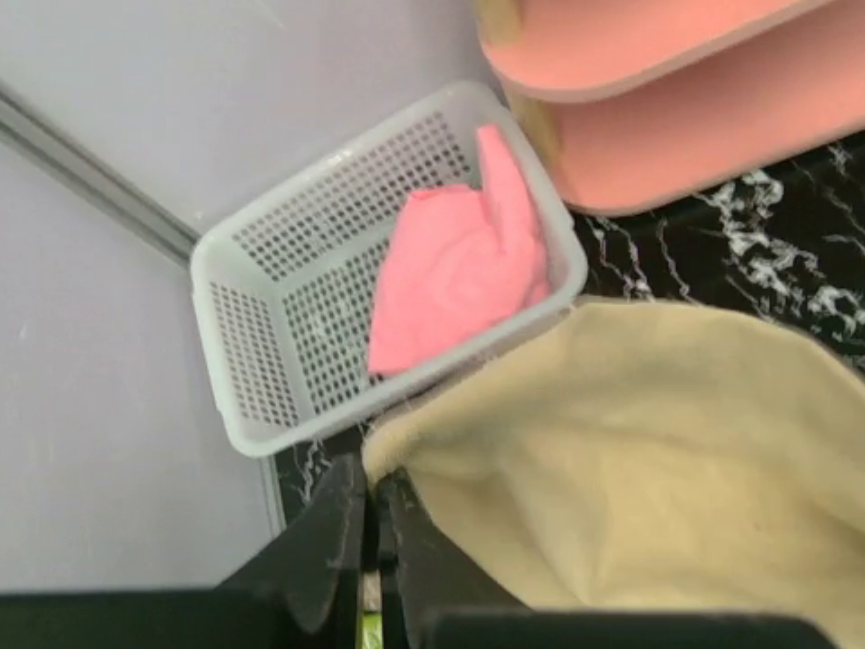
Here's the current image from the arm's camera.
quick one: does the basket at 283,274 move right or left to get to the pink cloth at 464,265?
right
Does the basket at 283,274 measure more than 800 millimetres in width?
no
